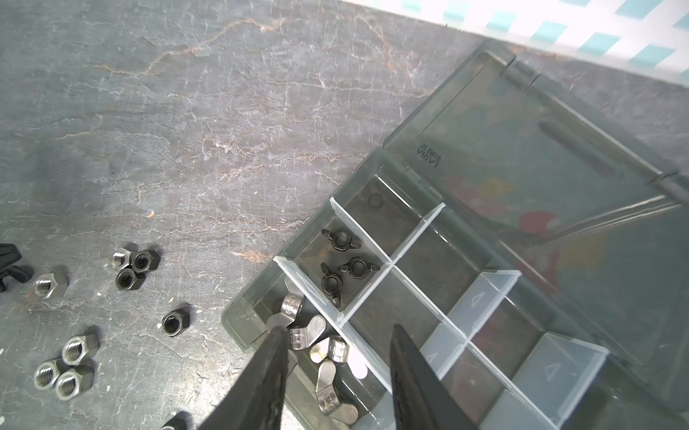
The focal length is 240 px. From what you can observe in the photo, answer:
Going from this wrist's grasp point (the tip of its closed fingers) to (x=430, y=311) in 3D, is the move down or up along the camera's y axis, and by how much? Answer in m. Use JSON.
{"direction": "down", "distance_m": 0.042}

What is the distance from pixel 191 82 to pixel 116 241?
0.200 m

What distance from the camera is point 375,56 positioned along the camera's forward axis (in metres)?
0.306

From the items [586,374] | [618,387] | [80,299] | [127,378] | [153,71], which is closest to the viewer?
[586,374]

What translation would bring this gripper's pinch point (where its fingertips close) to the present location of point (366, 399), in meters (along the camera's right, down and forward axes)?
(0.024, 0.111, 0.123)

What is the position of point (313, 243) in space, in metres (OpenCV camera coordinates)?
(-0.026, 0.034, 0.251)

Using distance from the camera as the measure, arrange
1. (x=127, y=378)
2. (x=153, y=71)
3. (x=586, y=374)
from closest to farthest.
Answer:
(x=586, y=374)
(x=127, y=378)
(x=153, y=71)

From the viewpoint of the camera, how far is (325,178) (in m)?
0.272

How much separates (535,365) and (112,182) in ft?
1.546

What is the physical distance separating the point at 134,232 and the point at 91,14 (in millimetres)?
328

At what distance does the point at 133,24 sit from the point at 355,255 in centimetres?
43.1

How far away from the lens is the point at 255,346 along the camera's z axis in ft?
0.635

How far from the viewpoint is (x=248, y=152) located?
11.21 inches

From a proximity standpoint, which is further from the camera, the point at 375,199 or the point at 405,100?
the point at 405,100

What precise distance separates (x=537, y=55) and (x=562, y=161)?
0.134m

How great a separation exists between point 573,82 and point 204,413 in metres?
0.516

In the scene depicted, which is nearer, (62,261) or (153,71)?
(62,261)

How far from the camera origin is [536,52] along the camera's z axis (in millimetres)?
297

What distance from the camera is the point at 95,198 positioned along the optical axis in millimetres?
282

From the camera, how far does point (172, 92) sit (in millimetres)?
310

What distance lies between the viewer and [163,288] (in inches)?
9.99

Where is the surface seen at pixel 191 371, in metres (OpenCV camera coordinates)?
(-0.143, 0.148, 0.234)

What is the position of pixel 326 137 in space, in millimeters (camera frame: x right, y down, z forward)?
(-15, -78, 284)

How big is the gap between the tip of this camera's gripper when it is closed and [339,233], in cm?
15.4

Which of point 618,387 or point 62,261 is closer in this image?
point 618,387

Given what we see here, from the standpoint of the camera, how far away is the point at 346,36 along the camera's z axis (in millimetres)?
316

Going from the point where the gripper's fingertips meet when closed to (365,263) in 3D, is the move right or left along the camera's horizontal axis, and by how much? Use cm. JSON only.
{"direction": "right", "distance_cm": 2.6}
